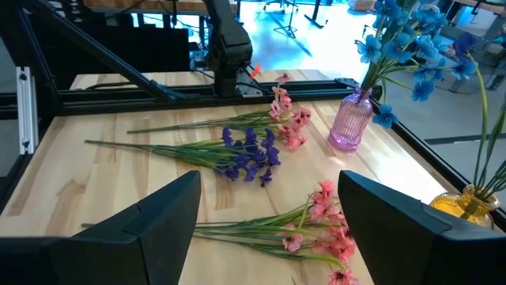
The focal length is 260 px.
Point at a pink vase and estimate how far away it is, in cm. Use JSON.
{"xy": [353, 115], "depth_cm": 48.1}
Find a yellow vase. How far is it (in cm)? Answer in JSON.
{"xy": [461, 205], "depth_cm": 30.2}
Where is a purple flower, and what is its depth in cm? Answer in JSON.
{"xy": [266, 178], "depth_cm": 43.3}
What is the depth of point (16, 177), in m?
0.392
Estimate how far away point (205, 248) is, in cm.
33.7
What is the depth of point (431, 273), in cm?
6.2
